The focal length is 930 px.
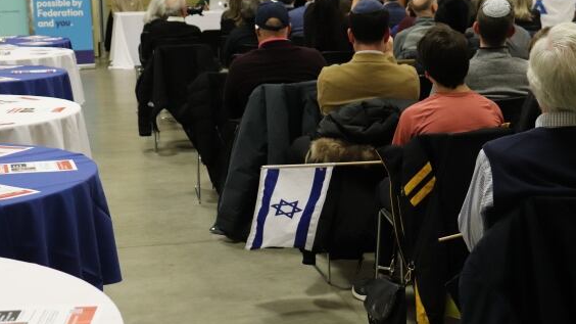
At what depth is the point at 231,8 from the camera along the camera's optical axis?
8.35 meters

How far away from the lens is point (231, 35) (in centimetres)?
706

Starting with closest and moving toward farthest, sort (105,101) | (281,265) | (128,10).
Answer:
(281,265)
(105,101)
(128,10)

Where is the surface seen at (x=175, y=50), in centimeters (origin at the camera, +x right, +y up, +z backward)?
(-82, 80, -676)

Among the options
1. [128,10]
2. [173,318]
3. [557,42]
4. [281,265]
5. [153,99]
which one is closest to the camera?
[557,42]

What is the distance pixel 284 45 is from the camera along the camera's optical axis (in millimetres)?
4897

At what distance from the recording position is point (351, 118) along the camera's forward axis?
369 cm

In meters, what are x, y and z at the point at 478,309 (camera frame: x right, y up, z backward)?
(0.41, -0.32, -2.03)

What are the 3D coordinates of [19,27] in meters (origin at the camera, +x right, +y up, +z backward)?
(-3.61, 1.81, -12.59)

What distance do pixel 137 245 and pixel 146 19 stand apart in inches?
165

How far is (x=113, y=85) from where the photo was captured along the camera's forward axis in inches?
441

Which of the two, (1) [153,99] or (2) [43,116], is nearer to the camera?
(2) [43,116]

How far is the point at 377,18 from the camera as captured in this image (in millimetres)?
4032

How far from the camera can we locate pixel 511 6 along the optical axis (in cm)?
413

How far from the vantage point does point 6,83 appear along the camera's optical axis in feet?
16.6

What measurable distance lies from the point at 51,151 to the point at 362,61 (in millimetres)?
1427

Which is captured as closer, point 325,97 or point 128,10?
point 325,97

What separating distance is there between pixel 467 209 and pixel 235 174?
6.65 ft

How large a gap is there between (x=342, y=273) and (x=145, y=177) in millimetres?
2422

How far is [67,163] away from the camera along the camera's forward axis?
2948mm

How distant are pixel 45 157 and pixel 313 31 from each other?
3557mm

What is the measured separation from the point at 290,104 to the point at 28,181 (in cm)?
179

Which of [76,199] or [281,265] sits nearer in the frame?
[76,199]
